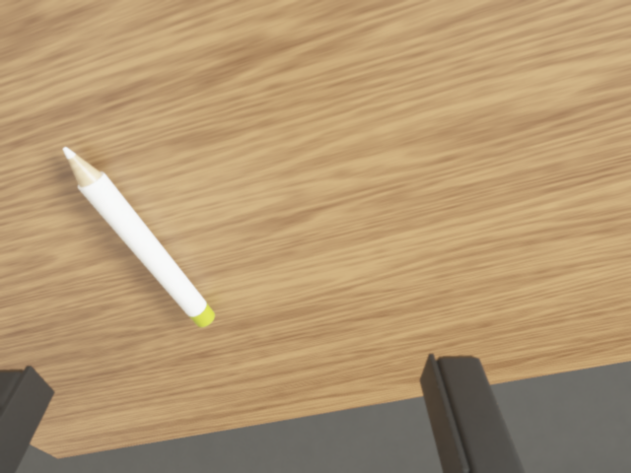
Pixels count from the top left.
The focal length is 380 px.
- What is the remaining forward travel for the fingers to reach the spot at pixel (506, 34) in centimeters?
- 7.3cm.
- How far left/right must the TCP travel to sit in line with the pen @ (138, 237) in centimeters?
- Left by 4.8cm.
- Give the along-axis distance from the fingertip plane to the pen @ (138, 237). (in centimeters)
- 6.4cm.
